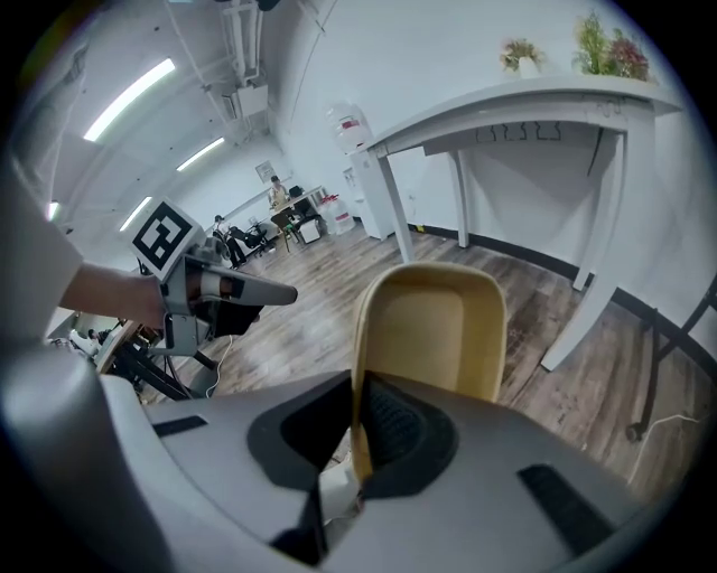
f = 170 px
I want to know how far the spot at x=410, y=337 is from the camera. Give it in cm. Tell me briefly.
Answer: 13.2 centimetres or so.
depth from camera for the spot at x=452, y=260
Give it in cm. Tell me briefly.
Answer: I'd estimate 101.9 centimetres.
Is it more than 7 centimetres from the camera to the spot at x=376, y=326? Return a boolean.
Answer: True
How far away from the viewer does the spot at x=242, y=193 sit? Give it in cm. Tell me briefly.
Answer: 375.7 centimetres or so.
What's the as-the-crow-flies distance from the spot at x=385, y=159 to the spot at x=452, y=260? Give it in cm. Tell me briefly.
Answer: Approximately 74.1 centimetres.
